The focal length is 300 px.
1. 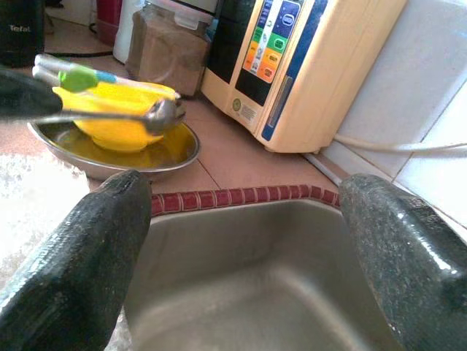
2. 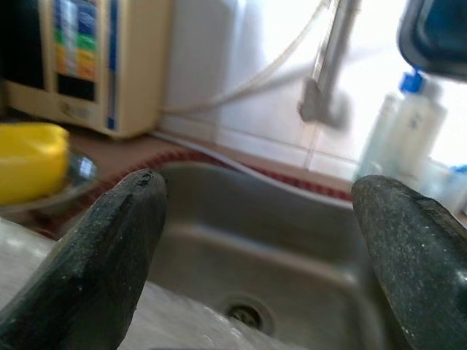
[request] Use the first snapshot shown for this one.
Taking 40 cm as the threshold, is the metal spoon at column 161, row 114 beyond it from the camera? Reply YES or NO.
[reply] NO
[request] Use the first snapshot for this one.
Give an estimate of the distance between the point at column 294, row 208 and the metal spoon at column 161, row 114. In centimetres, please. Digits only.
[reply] 21.1
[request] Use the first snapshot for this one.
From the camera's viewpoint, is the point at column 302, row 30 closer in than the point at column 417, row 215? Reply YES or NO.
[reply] NO
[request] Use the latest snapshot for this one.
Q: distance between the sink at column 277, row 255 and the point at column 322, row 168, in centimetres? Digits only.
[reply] 18.1
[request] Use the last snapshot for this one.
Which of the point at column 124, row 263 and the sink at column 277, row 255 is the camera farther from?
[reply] sink at column 277, row 255
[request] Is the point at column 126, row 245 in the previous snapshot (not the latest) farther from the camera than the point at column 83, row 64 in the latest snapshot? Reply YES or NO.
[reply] NO
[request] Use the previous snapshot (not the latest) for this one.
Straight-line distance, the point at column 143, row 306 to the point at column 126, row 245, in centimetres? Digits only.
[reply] 30.1
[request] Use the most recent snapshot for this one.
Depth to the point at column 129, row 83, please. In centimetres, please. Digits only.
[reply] 43.4
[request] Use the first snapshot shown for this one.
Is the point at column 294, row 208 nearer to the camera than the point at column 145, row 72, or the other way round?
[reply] point at column 294, row 208
